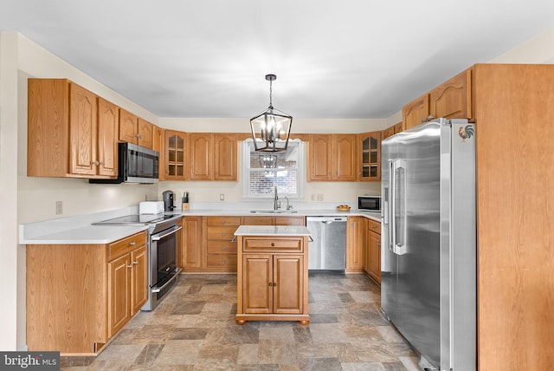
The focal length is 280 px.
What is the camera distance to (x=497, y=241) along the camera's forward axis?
180 cm

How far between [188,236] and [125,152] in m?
1.69

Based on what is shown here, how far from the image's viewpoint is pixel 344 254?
4.20 metres

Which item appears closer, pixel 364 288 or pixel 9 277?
pixel 9 277

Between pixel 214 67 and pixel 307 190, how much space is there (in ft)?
8.89

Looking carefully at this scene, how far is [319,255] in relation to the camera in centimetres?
420

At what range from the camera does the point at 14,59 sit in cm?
211

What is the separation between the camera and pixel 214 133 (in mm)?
4570

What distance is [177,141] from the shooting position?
14.5ft

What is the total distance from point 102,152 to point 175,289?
77.7 inches

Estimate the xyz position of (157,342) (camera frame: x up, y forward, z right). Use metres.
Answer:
(-1.36, 2.39, -1.04)

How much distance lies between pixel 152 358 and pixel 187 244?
210cm

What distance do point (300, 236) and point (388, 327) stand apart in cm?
124

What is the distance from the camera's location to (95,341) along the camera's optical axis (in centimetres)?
216

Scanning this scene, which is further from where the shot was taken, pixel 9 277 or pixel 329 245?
pixel 329 245

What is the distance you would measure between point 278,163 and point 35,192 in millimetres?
3239

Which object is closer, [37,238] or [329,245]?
[37,238]

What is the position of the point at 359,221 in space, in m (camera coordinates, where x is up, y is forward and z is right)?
(-0.55, 4.23, 1.27)

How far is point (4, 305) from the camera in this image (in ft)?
6.64

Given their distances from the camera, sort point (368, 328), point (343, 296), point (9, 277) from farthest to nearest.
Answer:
point (343, 296) > point (368, 328) > point (9, 277)

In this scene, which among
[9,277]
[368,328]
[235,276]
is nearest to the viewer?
[9,277]

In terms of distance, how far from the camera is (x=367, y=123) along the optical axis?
15.9ft

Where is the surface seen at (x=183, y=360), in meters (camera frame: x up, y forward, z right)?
(-1.36, 2.15, -0.73)
